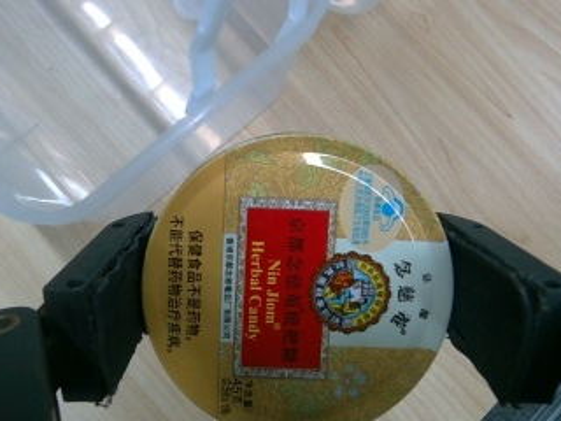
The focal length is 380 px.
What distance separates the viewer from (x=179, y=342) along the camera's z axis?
8.0 centimetres

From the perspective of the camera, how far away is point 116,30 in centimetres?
26.3

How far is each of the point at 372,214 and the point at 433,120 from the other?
0.242 meters

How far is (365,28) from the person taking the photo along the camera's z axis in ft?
0.955

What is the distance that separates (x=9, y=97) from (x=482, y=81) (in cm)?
34.5

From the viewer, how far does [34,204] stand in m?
0.243

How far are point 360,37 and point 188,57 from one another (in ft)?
0.424

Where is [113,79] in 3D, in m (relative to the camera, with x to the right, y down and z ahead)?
(-0.117, -0.091, 0.259)

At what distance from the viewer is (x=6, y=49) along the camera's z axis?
25.0 centimetres

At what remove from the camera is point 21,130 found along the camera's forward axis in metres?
0.246

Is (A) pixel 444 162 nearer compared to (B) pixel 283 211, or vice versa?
(B) pixel 283 211

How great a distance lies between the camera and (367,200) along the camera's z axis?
0.261 feet

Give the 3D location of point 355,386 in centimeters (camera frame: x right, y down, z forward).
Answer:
(1.6, 3.7, 8.1)

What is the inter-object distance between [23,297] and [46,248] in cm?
3.4

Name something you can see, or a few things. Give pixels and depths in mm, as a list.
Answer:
- box (62,132): 250 mm
- round herbal candy tin (295,281): 79 mm

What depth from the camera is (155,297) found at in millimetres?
79

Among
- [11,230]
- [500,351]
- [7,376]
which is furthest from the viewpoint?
[11,230]

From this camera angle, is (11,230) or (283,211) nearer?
(283,211)
